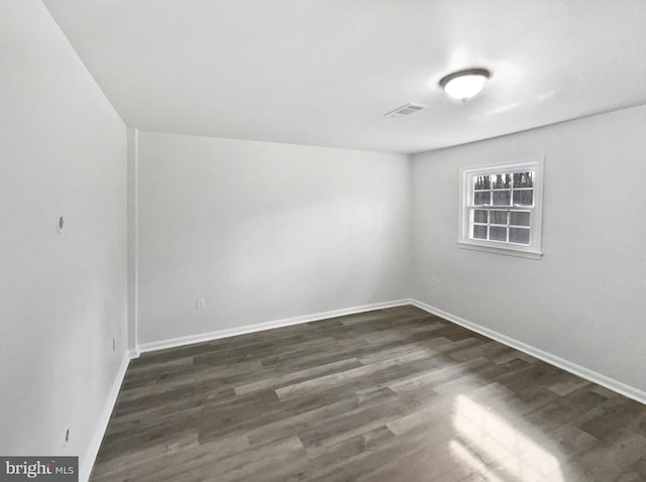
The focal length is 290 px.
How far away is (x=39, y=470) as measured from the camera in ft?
3.76

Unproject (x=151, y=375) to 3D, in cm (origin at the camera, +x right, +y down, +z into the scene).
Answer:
(-160, 126, 273)

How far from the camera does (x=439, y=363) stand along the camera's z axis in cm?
293

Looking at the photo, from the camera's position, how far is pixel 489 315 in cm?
358

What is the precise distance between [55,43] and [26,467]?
1734 millimetres

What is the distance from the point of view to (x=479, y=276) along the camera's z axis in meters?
3.70

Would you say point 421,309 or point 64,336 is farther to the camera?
point 421,309

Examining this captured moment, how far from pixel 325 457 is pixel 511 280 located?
2768mm

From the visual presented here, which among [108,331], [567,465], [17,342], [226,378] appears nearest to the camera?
[17,342]

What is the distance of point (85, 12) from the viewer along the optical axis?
1254 mm

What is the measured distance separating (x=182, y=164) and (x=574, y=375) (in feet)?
14.6

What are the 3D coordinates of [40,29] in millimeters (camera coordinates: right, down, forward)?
(-1144, -858, 1186)

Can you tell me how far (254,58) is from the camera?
1.65m

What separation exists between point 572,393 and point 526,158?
2263 mm

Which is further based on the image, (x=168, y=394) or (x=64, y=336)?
(x=168, y=394)

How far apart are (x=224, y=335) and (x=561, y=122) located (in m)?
4.25

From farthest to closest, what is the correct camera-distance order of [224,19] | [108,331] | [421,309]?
[421,309] > [108,331] > [224,19]

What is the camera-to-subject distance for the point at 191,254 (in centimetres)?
337

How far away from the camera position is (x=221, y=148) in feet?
11.2

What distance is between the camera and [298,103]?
7.59ft

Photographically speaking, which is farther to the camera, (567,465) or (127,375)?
(127,375)

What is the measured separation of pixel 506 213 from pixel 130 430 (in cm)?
414

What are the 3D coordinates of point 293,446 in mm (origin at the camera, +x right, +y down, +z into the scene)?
(-194, 1339, 1906)
